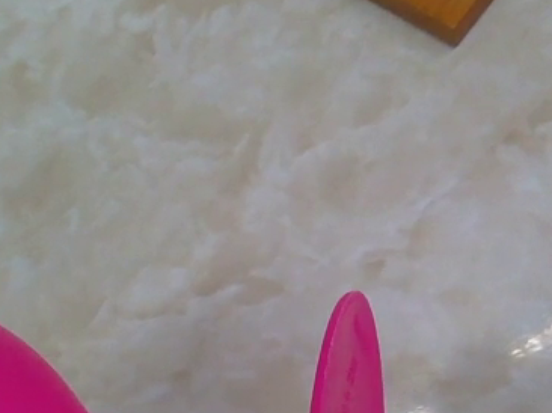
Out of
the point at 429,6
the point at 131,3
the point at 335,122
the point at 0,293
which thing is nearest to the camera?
the point at 429,6

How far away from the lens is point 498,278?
0.926 feet

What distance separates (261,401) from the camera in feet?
1.001

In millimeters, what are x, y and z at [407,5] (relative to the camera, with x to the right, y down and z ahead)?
(70, -106, 317)

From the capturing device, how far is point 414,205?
306 millimetres

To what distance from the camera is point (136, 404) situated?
329 mm

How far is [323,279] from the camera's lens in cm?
31.2

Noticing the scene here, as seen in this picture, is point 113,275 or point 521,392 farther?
point 113,275

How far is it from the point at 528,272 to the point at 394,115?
0.357ft

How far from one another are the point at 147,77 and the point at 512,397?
0.283 meters

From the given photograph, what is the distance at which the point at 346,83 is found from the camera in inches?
13.30

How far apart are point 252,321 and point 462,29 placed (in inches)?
7.47

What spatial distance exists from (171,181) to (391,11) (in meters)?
0.160

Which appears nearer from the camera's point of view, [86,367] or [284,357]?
[284,357]

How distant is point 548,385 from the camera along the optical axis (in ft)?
0.858

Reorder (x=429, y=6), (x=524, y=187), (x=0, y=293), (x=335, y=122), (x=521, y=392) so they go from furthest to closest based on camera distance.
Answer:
(x=0, y=293) > (x=335, y=122) > (x=429, y=6) > (x=524, y=187) > (x=521, y=392)

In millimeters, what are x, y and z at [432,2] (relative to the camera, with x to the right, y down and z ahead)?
(81, -105, 311)

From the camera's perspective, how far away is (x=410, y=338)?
0.946ft

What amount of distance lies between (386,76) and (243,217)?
0.112 meters

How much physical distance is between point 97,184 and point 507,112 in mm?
244

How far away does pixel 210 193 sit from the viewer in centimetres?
34.8

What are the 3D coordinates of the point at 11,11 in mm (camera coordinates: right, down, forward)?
(-189, -139, 443)
